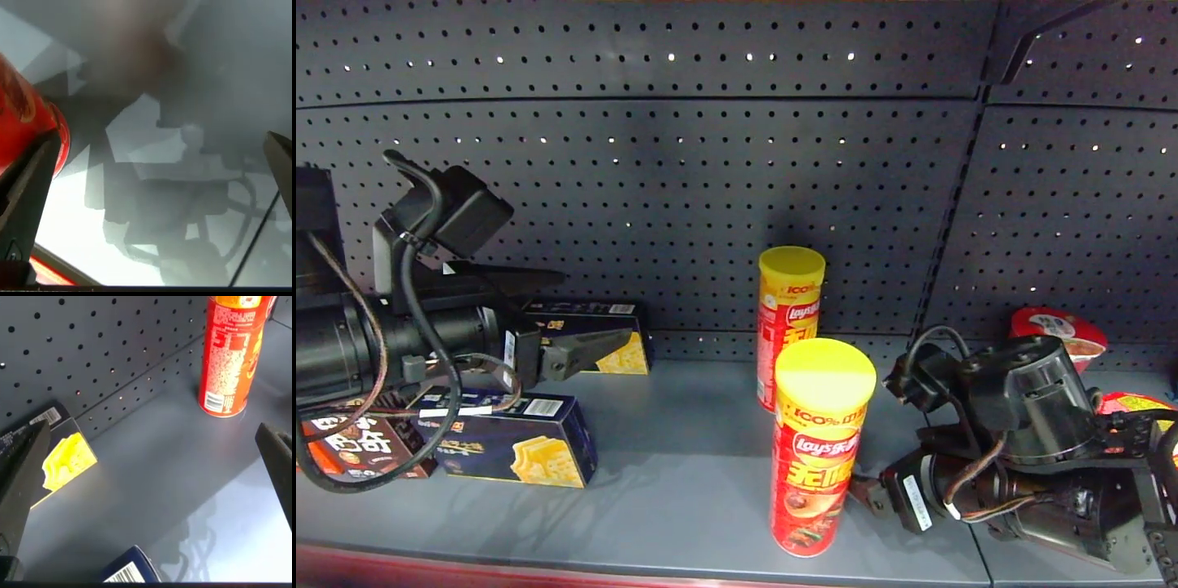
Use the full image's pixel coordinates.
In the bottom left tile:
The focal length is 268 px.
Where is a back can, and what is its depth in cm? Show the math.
Position in the image: (229, 362)
Opposite edges: (203, 352), (258, 358)
Size in the image = √((258 − 203)² + (358 − 352)²) = 55 px
True size ≈ 5.7 cm
Distance from the camera = focal length × true size / size in the image = 268 × 5.7 / 55 = 27.8 cm
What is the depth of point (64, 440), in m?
0.29
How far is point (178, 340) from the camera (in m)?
0.35
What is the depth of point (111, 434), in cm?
38.1
